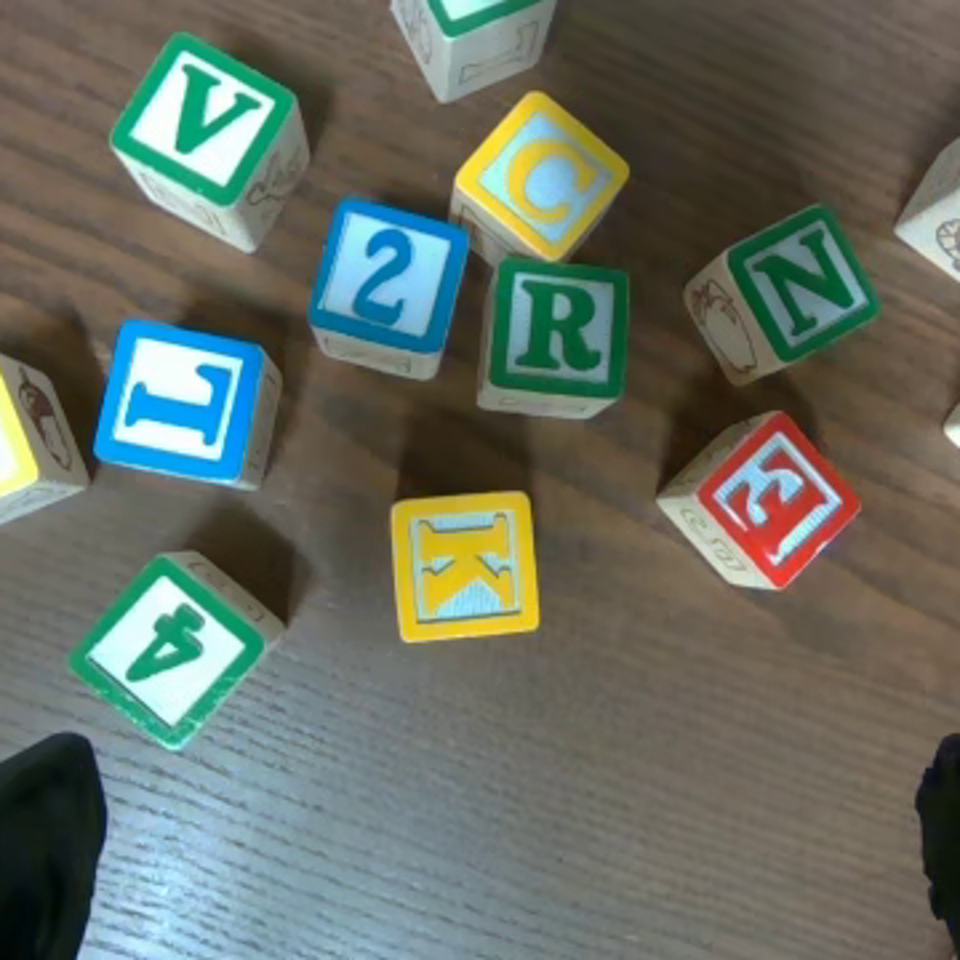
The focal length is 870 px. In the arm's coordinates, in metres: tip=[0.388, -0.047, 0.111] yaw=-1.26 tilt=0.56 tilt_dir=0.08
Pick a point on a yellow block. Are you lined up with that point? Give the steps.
Yellow block: at (465, 582)
Going straight down, the gripper lands at: (432, 662)
Offset right in the image ~ 0.005 m
Offset up in the image ~ 0.021 m
Image right, in the arm's axes = (cos(yaw), sin(yaw)) = (cos(-1.26), sin(-1.26)) = (0.306, -0.952)
Image up, in the arm's axes = (-sin(yaw), cos(yaw)) = (0.952, 0.306)
Move = offset right * image right + offset up * image up = 0.005 * (0.306, -0.952) + 0.021 * (0.952, 0.306) = (0.022, 0.002) m
New position = tip + move = (0.388, -0.047) + (0.022, 0.002) = (0.410, -0.045) m
Length of the move = sqrt(0.022**2 + 0.002**2) = 0.022 m
Lined up (within 0.02 m)? 0.022 >= 0.02, so no
